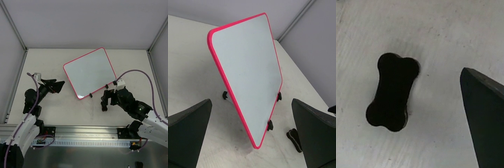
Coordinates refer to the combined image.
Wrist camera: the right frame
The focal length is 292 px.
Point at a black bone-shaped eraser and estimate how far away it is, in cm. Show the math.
Pixel: (393, 92)
Endpoints: (383, 126), (401, 57)
Span in pixels = √((401 − 383)² + (126 − 57)²) = 71 px
Real span ≈ 6.7 cm
Depth = focal length × real span / span in pixels = 292 × 6.7 / 71 = 27.6 cm
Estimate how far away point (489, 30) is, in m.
0.281
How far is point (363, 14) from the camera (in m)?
0.308
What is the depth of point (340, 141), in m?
0.296
